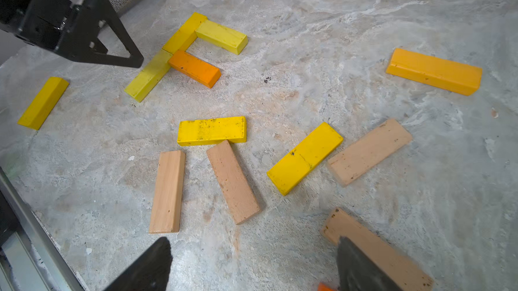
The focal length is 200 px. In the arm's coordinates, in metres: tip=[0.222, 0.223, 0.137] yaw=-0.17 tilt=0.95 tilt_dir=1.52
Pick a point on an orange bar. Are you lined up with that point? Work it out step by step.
Orange bar: at (197, 69)
Going straight down, the gripper lands at: (270, 243)
Error right in the picture ≈ -0.103 m
Error up in the picture ≈ 0.222 m
Picture right, in the arm's axes = (cos(yaw), sin(yaw)) = (cos(-0.17), sin(-0.17)) = (0.986, -0.169)
Picture up, in the arm's axes = (-sin(yaw), cos(yaw)) = (0.169, 0.986)
Move = error right × picture right + error up × picture up = -0.103 × (0.986, -0.169) + 0.222 × (0.169, 0.986) = (-0.064, 0.236) m
New position = tip + move = (0.222, 0.223) + (-0.064, 0.236) = (0.158, 0.459) m
Distance to move = √((-0.064)² + 0.236²) = 0.245 m
Lined up (within 0.02 m)? 0.245 ≥ 0.02, so no
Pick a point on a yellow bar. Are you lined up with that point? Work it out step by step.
Yellow bar: at (156, 68)
Going straight down, the gripper lands at: (270, 243)
Error right in the picture ≈ -0.175 m
Error up in the picture ≈ 0.236 m
Picture right, in the arm's axes = (cos(yaw), sin(yaw)) = (cos(-0.17), sin(-0.17)) = (0.986, -0.169)
Picture up, in the arm's axes = (-sin(yaw), cos(yaw)) = (0.169, 0.986)
Move = error right × picture right + error up × picture up = -0.175 × (0.986, -0.169) + 0.236 × (0.169, 0.986) = (-0.133, 0.262) m
New position = tip + move = (0.222, 0.223) + (-0.133, 0.262) = (0.089, 0.485) m
Distance to move = √((-0.133)² + 0.262²) = 0.294 m
Lined up (within 0.02 m)? 0.294 ≥ 0.02, so no
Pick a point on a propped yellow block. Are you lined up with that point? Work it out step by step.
Propped yellow block: at (34, 116)
Going straight down, the gripper lands at: (270, 243)
Error right in the picture ≈ -0.377 m
Error up in the picture ≈ 0.168 m
Picture right, in the arm's axes = (cos(yaw), sin(yaw)) = (cos(-0.17), sin(-0.17)) = (0.986, -0.169)
Picture up, in the arm's axes = (-sin(yaw), cos(yaw)) = (0.169, 0.986)
Move = error right × picture right + error up × picture up = -0.377 × (0.986, -0.169) + 0.168 × (0.169, 0.986) = (-0.343, 0.229) m
New position = tip + move = (0.222, 0.223) + (-0.343, 0.229) = (-0.121, 0.452) m
Distance to move = √((-0.343)² + 0.229²) = 0.412 m
Lined up (within 0.02 m)? 0.412 ≥ 0.02, so no
